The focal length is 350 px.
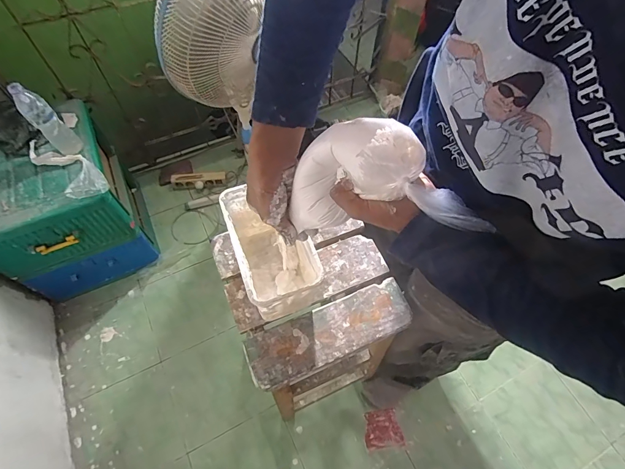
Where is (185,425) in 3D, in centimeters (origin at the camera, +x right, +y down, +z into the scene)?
(-40.4, 60.7, 114.8)

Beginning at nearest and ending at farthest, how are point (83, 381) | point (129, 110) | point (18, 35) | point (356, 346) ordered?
point (356, 346) < point (18, 35) < point (83, 381) < point (129, 110)

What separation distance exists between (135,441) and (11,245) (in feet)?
2.235

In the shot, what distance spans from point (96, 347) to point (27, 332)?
20.4 cm

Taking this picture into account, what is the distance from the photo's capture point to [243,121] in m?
1.181

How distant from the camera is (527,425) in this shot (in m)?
1.162

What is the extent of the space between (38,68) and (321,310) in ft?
3.706

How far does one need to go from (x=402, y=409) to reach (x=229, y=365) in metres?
0.603

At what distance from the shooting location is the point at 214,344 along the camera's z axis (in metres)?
1.272

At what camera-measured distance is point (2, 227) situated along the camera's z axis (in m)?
0.939

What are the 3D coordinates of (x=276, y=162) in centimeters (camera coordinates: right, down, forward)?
(-4.2, -8.4, 41.0)

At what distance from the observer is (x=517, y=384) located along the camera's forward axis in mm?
1222

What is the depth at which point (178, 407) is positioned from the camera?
1.170 meters

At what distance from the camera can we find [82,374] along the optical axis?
1.196 metres

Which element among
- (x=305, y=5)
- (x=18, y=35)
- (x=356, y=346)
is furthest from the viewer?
(x=18, y=35)

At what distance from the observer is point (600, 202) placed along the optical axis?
0.765 ft

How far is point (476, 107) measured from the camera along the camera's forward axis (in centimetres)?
26.6

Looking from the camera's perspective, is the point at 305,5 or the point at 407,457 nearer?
the point at 305,5

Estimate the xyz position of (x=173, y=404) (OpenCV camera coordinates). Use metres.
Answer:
(-0.451, 0.552, 1.173)

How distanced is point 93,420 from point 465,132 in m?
1.345

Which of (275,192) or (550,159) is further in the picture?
(275,192)

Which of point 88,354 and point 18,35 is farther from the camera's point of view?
point 88,354

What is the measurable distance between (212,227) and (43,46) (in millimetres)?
779
